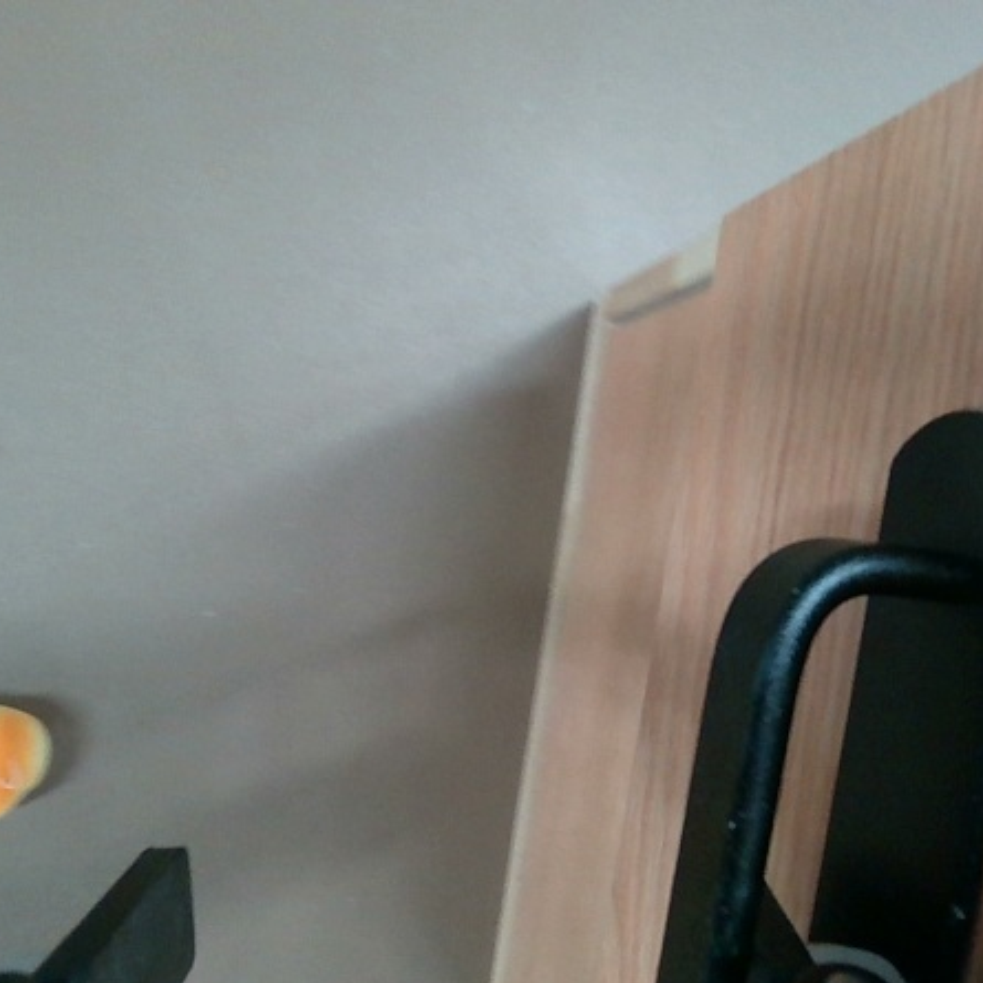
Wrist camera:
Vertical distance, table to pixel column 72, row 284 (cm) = 0.0
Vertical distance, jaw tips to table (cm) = 20.2
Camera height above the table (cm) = 35.8
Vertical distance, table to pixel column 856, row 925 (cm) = 23.5
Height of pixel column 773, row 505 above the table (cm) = 17.0
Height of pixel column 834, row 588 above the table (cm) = 25.0
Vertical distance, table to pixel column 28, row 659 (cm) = 0.0
